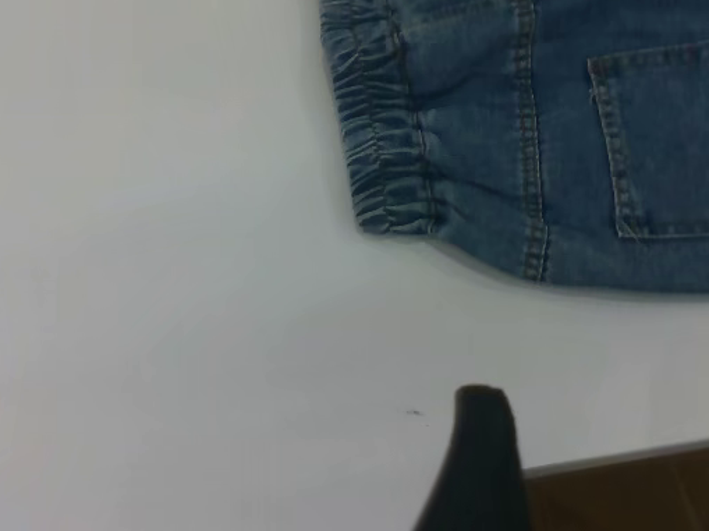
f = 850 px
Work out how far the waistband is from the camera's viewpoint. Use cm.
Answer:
about 43.8 centimeters
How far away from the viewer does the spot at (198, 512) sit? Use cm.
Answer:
about 37.7 centimeters
